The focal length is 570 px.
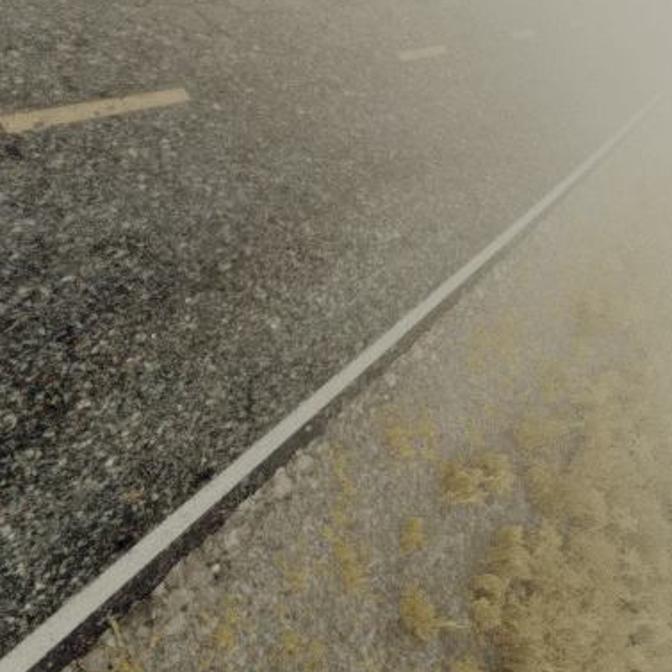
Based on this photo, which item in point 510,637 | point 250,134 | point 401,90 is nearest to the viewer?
point 510,637

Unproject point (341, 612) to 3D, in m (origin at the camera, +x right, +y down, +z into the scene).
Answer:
(0.04, 2.60, 5.18)

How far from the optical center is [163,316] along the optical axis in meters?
5.16

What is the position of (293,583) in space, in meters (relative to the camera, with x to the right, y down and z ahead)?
(-0.39, 2.22, 4.92)

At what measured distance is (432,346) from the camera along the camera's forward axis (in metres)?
7.80

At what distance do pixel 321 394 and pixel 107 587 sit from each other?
281 centimetres

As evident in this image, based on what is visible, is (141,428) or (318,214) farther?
(318,214)

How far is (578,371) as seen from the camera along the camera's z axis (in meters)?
10.0

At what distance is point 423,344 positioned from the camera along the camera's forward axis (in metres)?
7.69

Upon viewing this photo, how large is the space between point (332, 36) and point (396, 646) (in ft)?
28.3

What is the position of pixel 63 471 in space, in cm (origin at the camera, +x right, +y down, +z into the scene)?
(-202, 101, 406)

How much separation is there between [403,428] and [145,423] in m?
2.99

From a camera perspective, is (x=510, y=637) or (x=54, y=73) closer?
(x=54, y=73)

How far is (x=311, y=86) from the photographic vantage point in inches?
326

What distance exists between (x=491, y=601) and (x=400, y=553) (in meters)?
1.33

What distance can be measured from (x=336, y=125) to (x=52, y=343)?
17.5ft

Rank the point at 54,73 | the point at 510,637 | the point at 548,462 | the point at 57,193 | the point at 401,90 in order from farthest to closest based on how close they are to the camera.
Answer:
the point at 401,90
the point at 548,462
the point at 510,637
the point at 54,73
the point at 57,193

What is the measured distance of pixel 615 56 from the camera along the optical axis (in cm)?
2124

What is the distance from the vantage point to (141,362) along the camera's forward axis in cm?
483

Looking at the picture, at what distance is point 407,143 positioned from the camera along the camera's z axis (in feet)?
30.5

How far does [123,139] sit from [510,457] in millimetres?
6136

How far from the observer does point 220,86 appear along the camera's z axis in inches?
277

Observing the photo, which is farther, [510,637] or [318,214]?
[318,214]
